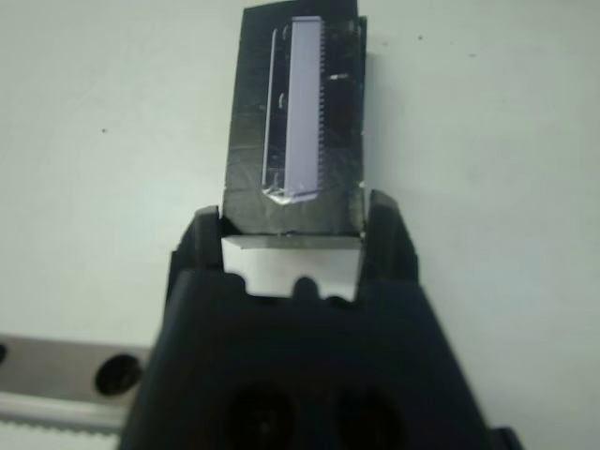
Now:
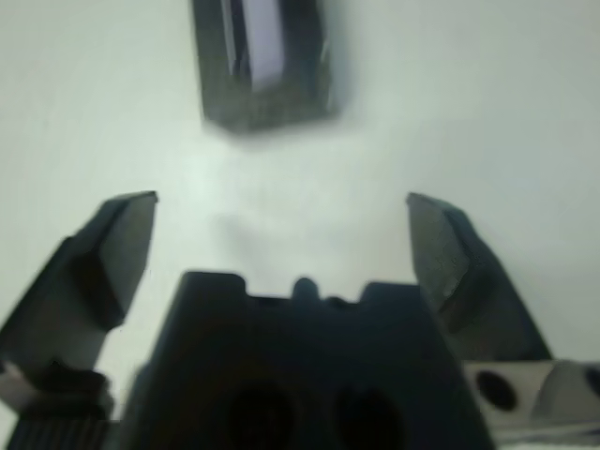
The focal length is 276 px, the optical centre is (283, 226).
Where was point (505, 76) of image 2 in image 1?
[512, 224]
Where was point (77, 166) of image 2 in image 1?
[111, 203]
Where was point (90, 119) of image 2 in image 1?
[140, 167]
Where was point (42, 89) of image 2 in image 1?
[102, 129]
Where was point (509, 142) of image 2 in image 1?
[512, 280]
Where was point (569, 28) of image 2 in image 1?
[570, 196]
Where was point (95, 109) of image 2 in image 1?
[147, 159]
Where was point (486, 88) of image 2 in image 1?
[495, 230]
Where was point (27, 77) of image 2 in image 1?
[91, 115]
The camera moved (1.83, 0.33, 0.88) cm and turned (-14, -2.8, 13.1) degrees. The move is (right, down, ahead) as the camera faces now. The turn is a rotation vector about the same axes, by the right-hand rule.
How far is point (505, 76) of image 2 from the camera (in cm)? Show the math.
Same point in image 1: (512, 224)
Lens distortion: small
With the camera's turn undone = (512, 224) rotated by (14, 2.8, -13.1) degrees = (535, 94)
Disparity in x = 535 - 505 = 30 px
Pixels from centre = 535 - 283 = 252 px
Depth = (focal length * move right - pixels from centre * move ahead) / disparity = (276 * 1.83 - 252 * 0.88) / 30 = (505.08 - 221.76) / 30 = 283.32 / 30 = 9.4 cm
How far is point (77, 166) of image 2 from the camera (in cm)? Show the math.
Same point in image 1: (111, 203)
Lens distortion: small
With the camera's turn undone = (111, 203) rotated by (14, 2.8, -13.1) degrees = (115, 174)
Disparity in x = 115 - 77 = 38 px
Pixels from centre = 115 - 283 = -168 px
Depth = (focal length * move right - pixels from centre * move ahead) / disparity = (276 * 1.83 - (-168) * 0.88) / 38 = (505.08 - (-147.84)) / 38 = 652.92 / 38 = 17.2 cm
